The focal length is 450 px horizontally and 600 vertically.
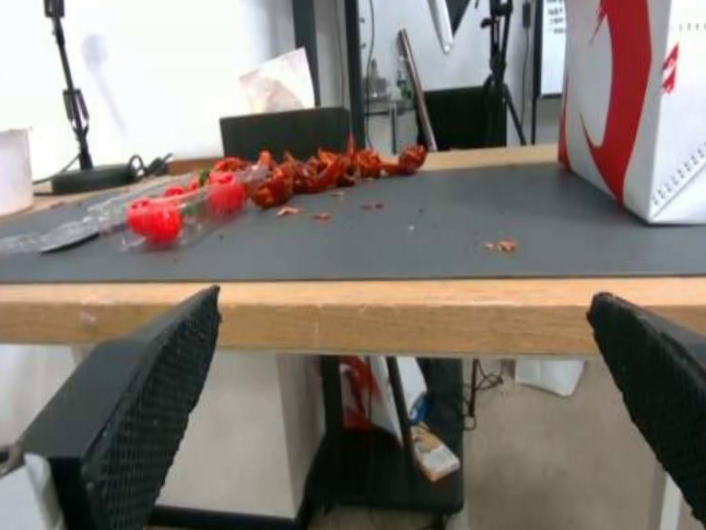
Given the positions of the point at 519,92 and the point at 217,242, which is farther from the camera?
the point at 519,92

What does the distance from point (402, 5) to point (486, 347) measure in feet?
8.879

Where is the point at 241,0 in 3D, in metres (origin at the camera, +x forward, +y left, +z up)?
(0.907, 0.226, 0.398)

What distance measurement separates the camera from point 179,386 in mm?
96

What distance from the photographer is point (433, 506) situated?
1.112 meters

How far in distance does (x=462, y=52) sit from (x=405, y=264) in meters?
2.599

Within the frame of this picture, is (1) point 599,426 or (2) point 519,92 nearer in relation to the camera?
(1) point 599,426

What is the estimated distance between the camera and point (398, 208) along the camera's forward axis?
1.423 feet

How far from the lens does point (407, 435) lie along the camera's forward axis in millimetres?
1197

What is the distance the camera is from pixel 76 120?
85.7 centimetres

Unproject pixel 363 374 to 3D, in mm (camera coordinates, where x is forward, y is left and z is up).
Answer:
(1316, -28, -243)

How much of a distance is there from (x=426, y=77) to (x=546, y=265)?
261.2 centimetres

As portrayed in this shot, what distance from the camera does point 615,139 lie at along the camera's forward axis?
13.66 inches

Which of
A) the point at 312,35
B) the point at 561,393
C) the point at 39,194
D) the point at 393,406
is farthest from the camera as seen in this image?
the point at 561,393

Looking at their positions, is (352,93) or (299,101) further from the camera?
(352,93)

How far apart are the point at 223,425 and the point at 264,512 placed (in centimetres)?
21.1

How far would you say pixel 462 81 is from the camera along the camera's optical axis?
267.1 cm

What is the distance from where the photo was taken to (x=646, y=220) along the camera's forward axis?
30.4 cm

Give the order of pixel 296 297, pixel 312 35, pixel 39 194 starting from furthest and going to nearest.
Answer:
pixel 312 35
pixel 39 194
pixel 296 297

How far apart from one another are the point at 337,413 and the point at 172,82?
29.77 inches

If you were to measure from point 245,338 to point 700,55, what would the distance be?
0.311 metres

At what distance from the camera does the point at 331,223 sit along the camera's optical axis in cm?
40.6

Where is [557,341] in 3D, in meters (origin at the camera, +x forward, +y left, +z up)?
(0.218, -0.101, -0.029)
